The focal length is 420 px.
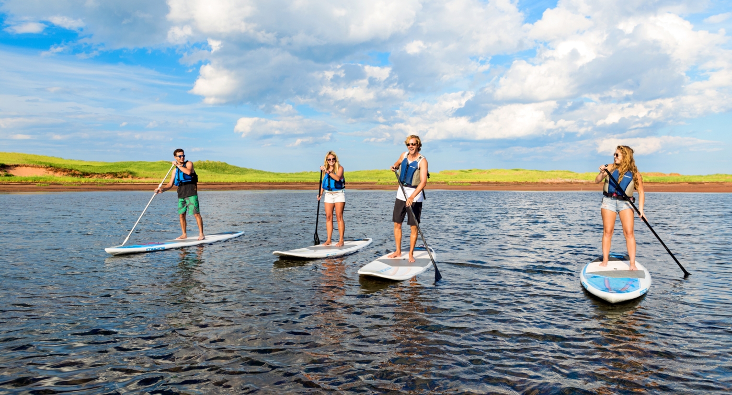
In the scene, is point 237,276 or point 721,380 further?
point 237,276

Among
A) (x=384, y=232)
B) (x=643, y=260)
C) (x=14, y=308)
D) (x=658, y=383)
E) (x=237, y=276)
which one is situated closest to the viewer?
(x=658, y=383)

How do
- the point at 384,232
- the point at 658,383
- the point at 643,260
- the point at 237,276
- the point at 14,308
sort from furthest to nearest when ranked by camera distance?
1. the point at 384,232
2. the point at 643,260
3. the point at 237,276
4. the point at 14,308
5. the point at 658,383

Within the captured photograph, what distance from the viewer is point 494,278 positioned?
961 centimetres

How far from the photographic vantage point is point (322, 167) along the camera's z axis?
1282 centimetres

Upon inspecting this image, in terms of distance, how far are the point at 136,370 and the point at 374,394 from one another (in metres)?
2.93

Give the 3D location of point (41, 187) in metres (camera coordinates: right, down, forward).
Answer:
(-39.78, -1.25, 51.09)

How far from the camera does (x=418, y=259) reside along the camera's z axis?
11.0 m

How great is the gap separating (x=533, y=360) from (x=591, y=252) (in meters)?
8.99

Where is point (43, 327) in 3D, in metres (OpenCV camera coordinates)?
(-4.97, 2.00, 6.42)

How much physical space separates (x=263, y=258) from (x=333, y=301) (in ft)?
15.8

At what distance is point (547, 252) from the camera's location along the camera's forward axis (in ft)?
42.7

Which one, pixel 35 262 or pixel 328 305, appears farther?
pixel 35 262

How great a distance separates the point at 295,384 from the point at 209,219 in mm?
19624

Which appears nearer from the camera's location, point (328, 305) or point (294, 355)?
point (294, 355)

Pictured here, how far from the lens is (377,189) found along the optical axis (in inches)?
2313

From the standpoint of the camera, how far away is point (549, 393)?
4629 mm

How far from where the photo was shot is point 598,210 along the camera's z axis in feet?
92.5

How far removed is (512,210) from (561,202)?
1087cm

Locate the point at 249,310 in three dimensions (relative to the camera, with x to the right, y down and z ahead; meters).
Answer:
(-2.05, 1.99, 7.36)

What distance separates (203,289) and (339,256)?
4.45 meters

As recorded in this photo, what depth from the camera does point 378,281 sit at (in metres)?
9.39

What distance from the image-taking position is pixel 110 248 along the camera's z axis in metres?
12.4
